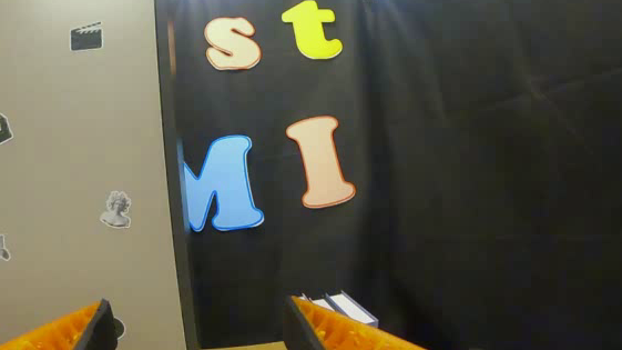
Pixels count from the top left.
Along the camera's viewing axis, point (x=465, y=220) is 84 cm out.
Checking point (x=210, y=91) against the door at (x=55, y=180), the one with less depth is the door at (x=55, y=180).
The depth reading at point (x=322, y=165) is 102 cm.
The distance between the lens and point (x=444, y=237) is 89 cm.
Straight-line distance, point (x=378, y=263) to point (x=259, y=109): 62 cm.
